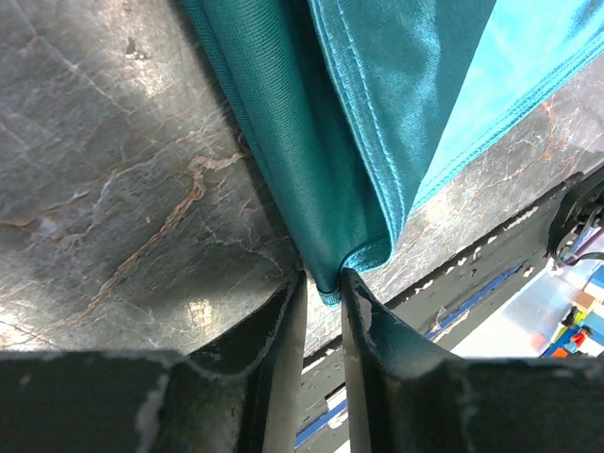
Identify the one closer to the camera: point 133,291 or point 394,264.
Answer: point 133,291
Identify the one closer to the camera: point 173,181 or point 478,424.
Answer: point 478,424
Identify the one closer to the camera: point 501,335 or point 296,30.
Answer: point 296,30
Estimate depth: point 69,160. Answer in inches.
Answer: 3.3
